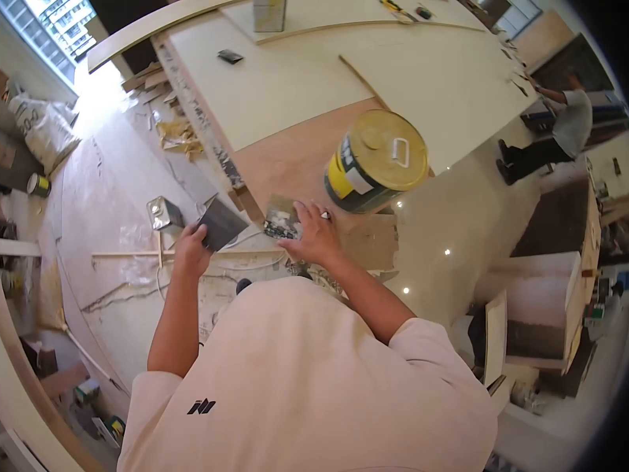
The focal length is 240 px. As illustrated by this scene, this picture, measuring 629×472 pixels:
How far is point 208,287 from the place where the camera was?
1.257 m

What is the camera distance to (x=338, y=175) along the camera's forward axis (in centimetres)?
48.0

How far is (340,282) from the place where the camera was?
1.527 feet

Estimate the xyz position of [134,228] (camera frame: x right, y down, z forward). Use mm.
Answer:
(-1074, -51, 1160)

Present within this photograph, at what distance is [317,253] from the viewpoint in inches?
18.92

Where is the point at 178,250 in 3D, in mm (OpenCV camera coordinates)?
(-270, 28, 428)

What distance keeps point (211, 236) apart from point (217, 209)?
0.208 feet

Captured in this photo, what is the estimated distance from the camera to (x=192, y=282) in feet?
1.352

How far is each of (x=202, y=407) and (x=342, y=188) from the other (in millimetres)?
443

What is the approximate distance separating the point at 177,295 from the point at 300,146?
44.1cm

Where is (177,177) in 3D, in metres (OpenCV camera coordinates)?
(-0.820, -0.361, 1.276)

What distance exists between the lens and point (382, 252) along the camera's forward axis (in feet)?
4.801

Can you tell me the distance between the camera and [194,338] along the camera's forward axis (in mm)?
364

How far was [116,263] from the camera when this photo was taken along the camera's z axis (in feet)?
3.711

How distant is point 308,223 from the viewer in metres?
0.493
